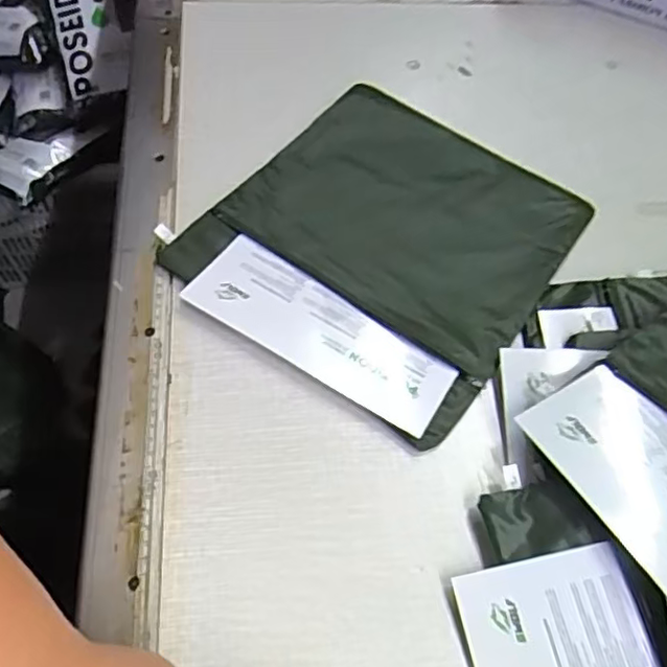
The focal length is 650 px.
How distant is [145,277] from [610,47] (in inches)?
23.73

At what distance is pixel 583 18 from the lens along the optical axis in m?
0.793

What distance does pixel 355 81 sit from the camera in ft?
2.253

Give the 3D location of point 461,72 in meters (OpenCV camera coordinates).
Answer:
(0.141, -0.288, 0.722)

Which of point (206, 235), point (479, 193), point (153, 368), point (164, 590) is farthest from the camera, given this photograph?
point (479, 193)

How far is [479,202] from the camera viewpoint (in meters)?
0.597

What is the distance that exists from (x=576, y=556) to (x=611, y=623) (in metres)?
0.040

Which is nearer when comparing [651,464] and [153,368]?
[651,464]

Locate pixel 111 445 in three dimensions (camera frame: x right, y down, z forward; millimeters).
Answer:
(-150, 76, 442)

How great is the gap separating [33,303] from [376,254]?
1146mm

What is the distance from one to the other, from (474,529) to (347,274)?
8.64 inches

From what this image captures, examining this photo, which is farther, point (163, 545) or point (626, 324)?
point (626, 324)

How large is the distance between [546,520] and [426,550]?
8.0cm

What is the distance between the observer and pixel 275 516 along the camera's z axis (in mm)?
427

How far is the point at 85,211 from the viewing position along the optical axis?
1234 millimetres

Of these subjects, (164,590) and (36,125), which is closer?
(164,590)

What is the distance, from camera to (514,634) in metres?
0.392

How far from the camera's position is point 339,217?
0.564 m

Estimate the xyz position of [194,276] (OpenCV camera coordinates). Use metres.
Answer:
(-0.109, -0.045, 0.516)

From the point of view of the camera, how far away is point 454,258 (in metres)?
0.554

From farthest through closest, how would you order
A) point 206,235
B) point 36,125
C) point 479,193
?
point 36,125, point 479,193, point 206,235

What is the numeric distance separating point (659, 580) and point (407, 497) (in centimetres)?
15.7

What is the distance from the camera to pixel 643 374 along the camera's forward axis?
0.466 meters
